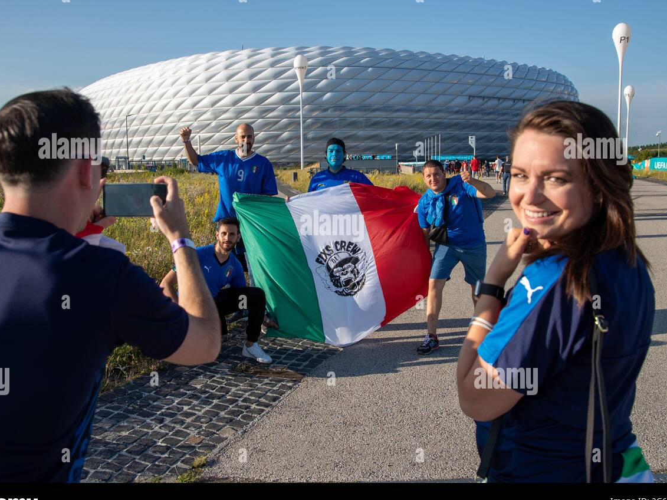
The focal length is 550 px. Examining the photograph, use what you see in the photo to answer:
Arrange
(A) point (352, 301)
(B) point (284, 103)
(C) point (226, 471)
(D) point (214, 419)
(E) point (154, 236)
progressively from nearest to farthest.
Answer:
(C) point (226, 471) < (D) point (214, 419) < (A) point (352, 301) < (E) point (154, 236) < (B) point (284, 103)

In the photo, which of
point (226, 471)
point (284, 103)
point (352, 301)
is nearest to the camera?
point (226, 471)

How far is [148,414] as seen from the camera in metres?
4.46

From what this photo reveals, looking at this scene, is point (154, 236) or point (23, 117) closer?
point (23, 117)

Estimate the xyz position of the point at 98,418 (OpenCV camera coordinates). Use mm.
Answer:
(-1859, 1335, 4350)

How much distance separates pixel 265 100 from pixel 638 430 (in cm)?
7119

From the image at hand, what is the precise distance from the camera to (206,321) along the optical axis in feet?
5.71

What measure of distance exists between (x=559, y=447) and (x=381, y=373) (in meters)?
4.00

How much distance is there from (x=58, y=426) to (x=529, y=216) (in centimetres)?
143

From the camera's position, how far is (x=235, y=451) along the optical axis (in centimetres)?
385

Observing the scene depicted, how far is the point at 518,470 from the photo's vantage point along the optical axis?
1.58 m

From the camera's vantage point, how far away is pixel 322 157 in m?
70.9

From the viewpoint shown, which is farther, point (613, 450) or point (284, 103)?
point (284, 103)

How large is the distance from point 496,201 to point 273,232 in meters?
20.9

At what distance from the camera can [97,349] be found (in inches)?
59.5

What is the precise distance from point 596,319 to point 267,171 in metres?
6.45

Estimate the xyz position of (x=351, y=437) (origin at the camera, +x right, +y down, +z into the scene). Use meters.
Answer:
(0.14, 1.39, 4.09)

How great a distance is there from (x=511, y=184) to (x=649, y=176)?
188ft

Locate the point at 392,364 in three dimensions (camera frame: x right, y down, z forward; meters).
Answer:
(0.61, 1.19, 5.75)

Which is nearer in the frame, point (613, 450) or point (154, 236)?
point (613, 450)

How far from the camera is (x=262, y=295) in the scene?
20.0ft

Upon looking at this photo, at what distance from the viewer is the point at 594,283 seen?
1.37m

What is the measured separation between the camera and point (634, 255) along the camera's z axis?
4.80 ft
